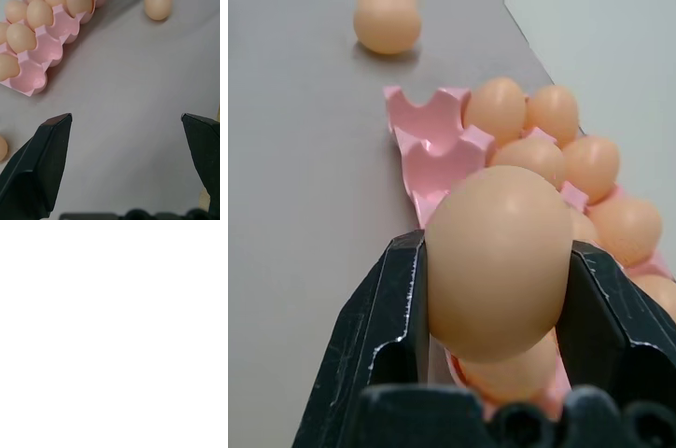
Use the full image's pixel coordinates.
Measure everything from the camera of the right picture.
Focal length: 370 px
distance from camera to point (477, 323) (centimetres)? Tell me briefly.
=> Around 8.0 centimeters.
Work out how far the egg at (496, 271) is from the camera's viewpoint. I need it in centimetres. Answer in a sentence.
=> It's 7.8 centimeters away.
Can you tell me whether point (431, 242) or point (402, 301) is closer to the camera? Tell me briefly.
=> Closer: point (402, 301)
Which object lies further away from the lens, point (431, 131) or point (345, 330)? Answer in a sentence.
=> Point (431, 131) is deeper.
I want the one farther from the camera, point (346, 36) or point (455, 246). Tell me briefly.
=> Looks like point (346, 36).
